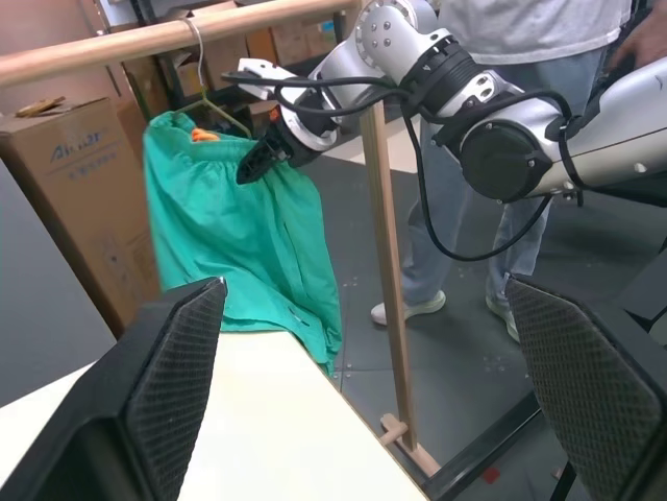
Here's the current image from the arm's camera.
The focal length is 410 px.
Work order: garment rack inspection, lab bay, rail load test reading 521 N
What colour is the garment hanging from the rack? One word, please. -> Green
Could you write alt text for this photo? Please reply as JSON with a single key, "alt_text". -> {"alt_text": "A white and black robot arm reaches towards a garment hanging from a wooden rack, with a person standing behind it."}
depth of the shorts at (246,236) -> 0.488 m
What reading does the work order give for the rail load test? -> The rail load test reading is 521 N.
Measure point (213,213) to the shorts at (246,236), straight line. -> 0.046 m
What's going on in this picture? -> A robot arm is reaching to a piece of clothing on a hanger at a wooden rack, while someone in jeans stands nearby and cardboard boxes sit in the background.
